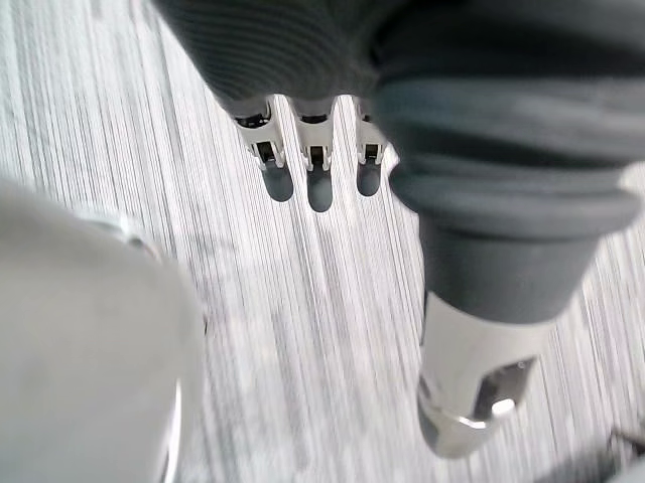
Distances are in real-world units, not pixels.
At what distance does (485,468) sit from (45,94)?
48.23 inches

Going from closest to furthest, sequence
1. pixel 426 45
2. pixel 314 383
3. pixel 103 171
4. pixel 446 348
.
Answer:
pixel 426 45 < pixel 446 348 < pixel 103 171 < pixel 314 383

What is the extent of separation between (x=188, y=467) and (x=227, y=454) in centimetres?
6.5

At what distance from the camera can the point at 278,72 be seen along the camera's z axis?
65mm

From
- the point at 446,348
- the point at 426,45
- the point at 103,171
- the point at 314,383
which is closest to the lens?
the point at 426,45

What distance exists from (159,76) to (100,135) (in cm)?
14.7

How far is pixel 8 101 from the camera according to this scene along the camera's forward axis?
0.435 m

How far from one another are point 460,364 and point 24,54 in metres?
0.697

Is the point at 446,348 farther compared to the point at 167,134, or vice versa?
the point at 167,134

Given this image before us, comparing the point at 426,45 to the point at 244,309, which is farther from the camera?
the point at 244,309

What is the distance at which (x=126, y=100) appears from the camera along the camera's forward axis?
1.678 feet

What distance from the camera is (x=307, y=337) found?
24.26 inches

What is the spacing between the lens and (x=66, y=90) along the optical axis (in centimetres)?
47.1

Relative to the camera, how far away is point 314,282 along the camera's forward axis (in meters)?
0.631

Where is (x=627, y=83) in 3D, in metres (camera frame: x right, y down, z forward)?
(0.037, -0.021, 0.038)

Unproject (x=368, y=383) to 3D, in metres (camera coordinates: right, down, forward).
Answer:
(0.082, 0.292, 0.668)

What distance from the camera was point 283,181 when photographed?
172mm

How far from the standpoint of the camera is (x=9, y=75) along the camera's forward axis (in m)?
0.437

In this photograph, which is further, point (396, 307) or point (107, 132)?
point (396, 307)

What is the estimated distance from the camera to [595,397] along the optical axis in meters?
1.106

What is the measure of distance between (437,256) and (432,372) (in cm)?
3.4

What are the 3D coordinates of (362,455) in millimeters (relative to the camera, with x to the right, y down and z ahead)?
(67, 438, 653)
